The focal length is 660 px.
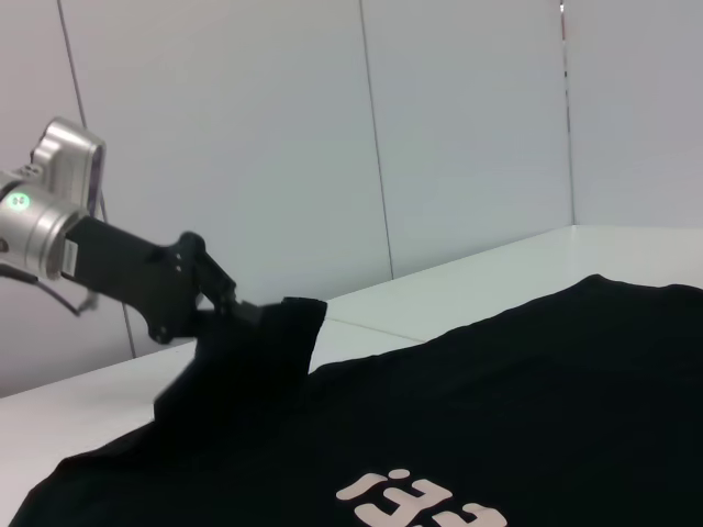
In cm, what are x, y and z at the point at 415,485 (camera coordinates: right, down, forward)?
(3.6, 13.6, 41.3)

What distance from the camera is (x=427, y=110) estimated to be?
1024mm

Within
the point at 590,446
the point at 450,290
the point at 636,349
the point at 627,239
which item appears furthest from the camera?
the point at 627,239

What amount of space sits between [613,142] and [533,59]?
192 millimetres

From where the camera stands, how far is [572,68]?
1.145m

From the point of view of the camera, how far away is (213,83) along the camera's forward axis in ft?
2.758

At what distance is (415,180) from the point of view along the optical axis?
1032 mm

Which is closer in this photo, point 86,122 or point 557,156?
point 86,122

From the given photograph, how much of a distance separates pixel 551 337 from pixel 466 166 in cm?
48.8

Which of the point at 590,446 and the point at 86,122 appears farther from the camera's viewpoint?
the point at 86,122

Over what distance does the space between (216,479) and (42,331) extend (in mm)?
421

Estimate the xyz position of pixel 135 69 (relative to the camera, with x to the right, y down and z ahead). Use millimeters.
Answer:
(-262, -231, 790)

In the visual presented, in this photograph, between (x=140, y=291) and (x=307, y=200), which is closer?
(x=140, y=291)

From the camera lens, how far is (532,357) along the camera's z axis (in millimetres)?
606

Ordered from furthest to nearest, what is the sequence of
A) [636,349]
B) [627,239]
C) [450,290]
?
[627,239] → [450,290] → [636,349]

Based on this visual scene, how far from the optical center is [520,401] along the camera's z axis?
0.519 meters

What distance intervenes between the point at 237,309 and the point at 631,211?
2.719 ft

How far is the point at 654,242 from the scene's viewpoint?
1.017 meters

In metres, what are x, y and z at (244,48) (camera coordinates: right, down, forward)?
(-0.145, -0.277, 0.855)

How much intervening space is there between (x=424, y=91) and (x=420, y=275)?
0.279m

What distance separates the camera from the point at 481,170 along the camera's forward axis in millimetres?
1101

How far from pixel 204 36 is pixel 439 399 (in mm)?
548

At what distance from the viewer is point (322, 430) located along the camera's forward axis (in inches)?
19.80
